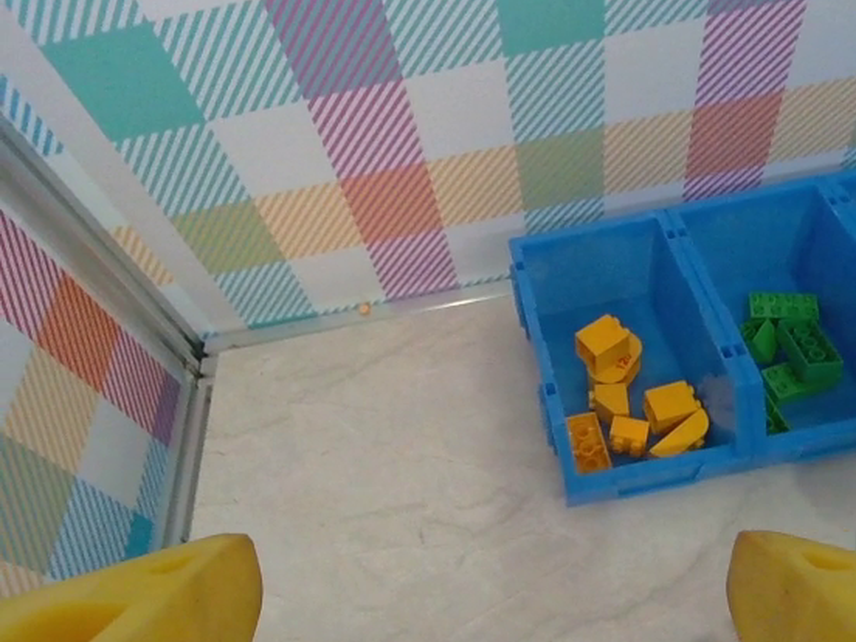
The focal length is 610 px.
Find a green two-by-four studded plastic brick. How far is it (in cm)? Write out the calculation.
Location: (773, 306)
Opposite edges: (749, 305), (817, 307)
Span in pixels = sqrt((817 - 749)^2 + (307 - 305)^2) = 68 px
Real span: about 6.4 cm
Depth = focal length * real span / span in pixels = 610 * 6.4 / 68 = 57.4 cm
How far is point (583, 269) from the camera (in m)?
0.605
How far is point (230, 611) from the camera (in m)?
0.083
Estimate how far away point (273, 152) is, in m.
0.558
